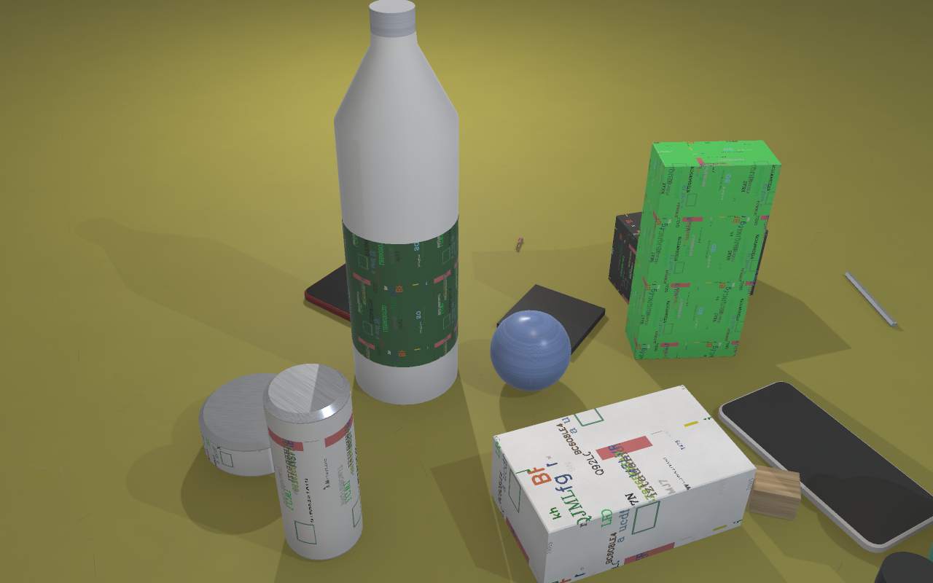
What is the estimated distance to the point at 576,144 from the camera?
111.0cm

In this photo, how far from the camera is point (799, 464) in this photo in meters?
0.651

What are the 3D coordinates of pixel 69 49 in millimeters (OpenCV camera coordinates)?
(-625, -380, 1370)

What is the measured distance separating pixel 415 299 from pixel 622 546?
9.00 inches

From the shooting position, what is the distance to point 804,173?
3.452ft

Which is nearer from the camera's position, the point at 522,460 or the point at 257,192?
the point at 522,460

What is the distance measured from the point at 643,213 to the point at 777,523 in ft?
0.859

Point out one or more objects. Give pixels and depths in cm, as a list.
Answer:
- phone (831, 466): 65.0 cm
- bottle (399, 214): 60.8 cm

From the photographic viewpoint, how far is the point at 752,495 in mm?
613

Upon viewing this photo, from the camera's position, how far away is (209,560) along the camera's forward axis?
1.920 ft

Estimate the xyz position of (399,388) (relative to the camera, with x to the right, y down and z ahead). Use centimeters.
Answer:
(-5.4, 7.9, 70.2)

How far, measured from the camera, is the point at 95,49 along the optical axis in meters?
1.374

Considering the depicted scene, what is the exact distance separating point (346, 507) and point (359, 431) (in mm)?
125

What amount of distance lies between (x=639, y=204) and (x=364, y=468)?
1.602 ft

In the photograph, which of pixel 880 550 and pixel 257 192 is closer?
pixel 880 550

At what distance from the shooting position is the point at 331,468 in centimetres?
53.7

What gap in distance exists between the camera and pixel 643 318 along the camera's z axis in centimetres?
73.5

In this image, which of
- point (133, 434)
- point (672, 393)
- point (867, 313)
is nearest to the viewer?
point (672, 393)
